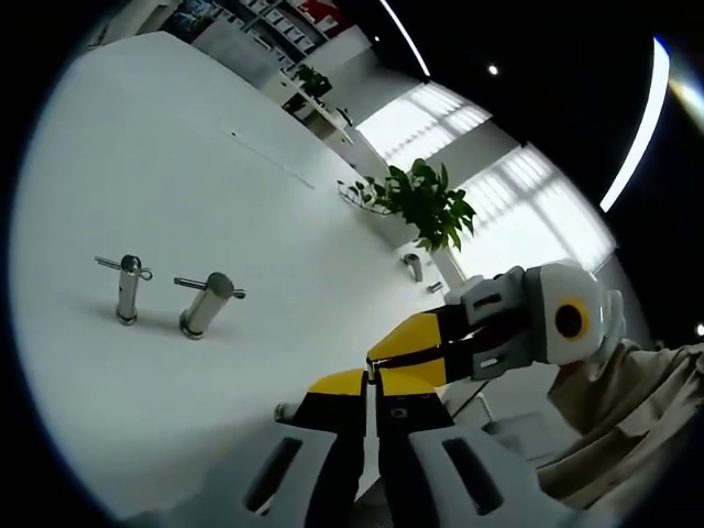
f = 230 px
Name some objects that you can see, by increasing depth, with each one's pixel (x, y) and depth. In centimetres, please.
green potted plant: [421, 196], 80.5 cm
green potted plant: [315, 84], 248.6 cm

